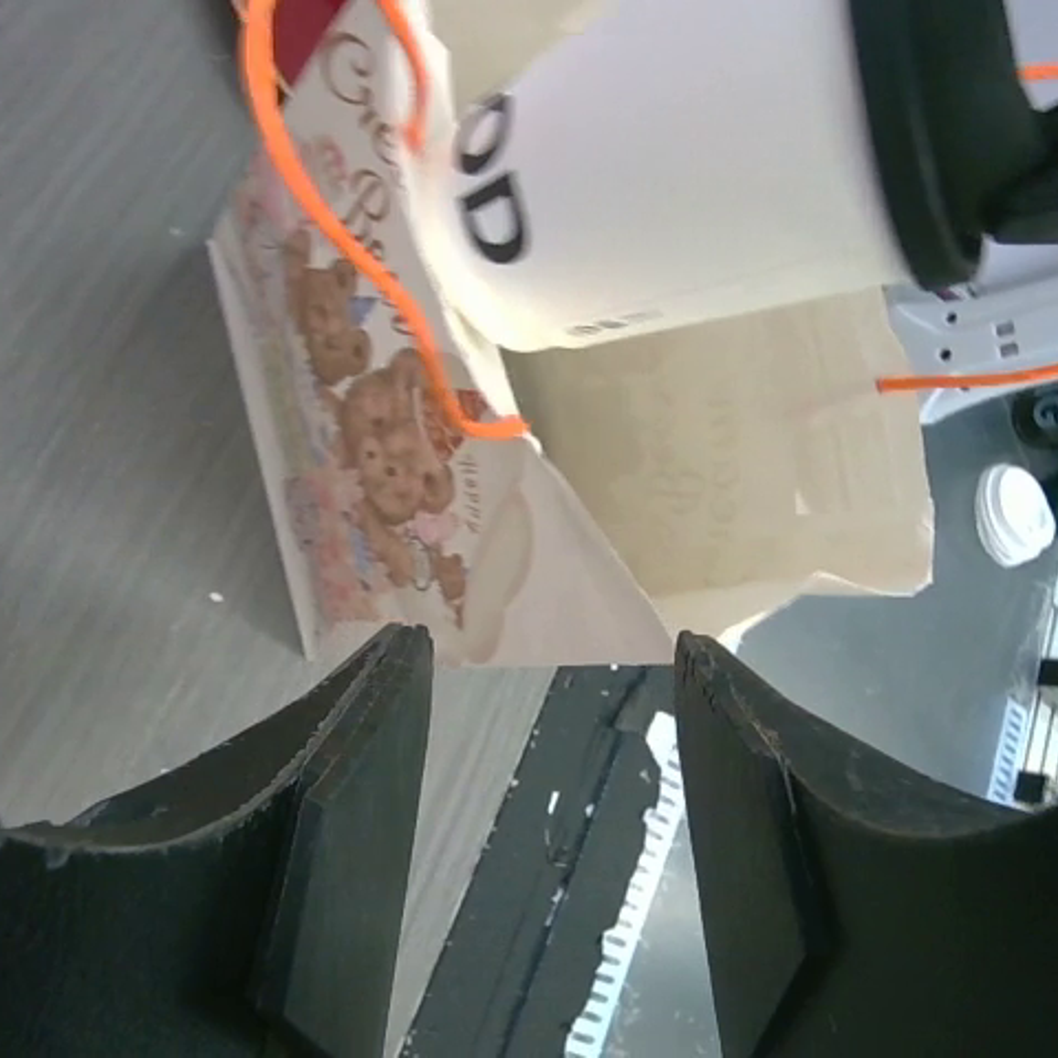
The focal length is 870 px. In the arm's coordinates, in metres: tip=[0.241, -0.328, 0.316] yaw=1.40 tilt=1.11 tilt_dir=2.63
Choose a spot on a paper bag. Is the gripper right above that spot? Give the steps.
Paper bag: pixel (413, 523)
Spot straight below the gripper: (192, 644)
Gap right in the picture ~ 0.043 m
Gap up in the picture ~ 0.041 m
Picture right, in the arm's axes = (cos(yaw), sin(yaw)) = (cos(1.40), sin(1.40)) = (0.170, 0.985)
Picture up, in the arm's axes = (-sin(yaw), cos(yaw)) = (-0.985, 0.170)
Move = gap right * picture right + gap up * picture up = 0.043 * (0.170, 0.985) + 0.041 * (-0.985, 0.170) = (-0.033, 0.049) m
Goal = tip + move = (0.241, -0.328) + (-0.033, 0.049) = (0.208, -0.279) m
Distance to move = sqrt((-0.033)**2 + 0.049**2) = 0.059 m
Lined up (within 0.02 m)? 0.059 >= 0.02, so no
